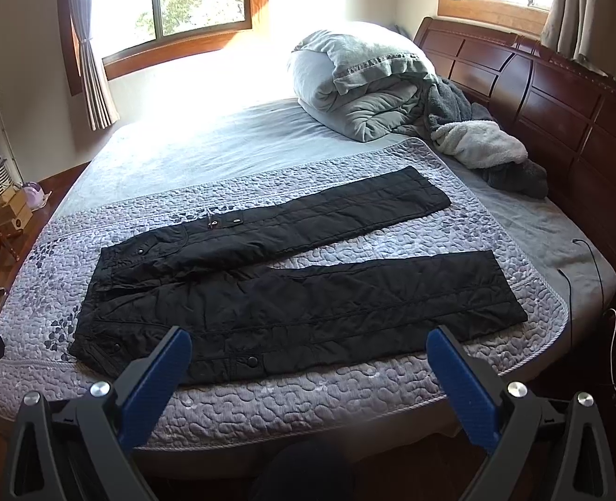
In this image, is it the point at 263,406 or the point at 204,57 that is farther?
the point at 204,57

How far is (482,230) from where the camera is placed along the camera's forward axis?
667 millimetres

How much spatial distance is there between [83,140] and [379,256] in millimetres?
2605

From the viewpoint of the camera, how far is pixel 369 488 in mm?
641

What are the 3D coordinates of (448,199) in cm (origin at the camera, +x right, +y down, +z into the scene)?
(40.9, -14.9, 75.6)

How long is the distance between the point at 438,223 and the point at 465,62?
1170mm

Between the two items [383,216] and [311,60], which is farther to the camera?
[311,60]

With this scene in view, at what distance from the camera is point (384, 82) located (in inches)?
40.45

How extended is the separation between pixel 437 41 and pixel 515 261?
1541 millimetres

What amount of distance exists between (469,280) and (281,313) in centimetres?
39.9

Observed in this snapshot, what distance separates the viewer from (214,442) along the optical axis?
36.8 centimetres

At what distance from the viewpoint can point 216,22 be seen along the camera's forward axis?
63.65 inches

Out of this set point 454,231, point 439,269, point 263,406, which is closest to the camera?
point 263,406

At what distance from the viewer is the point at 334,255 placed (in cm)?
62.9

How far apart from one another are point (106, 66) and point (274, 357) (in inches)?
96.31

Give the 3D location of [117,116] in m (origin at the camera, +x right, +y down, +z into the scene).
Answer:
(-1.525, -1.066, 1.729)

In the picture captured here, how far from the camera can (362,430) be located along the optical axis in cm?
40.4

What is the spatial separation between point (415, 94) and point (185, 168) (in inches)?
40.00

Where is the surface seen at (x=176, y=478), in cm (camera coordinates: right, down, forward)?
(-27.1, 46.8, 40.2)

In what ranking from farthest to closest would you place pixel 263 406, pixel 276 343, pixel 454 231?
pixel 454 231 → pixel 276 343 → pixel 263 406

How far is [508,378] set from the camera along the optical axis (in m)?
0.424

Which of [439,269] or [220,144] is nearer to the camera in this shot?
[439,269]

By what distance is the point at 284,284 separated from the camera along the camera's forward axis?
560 mm
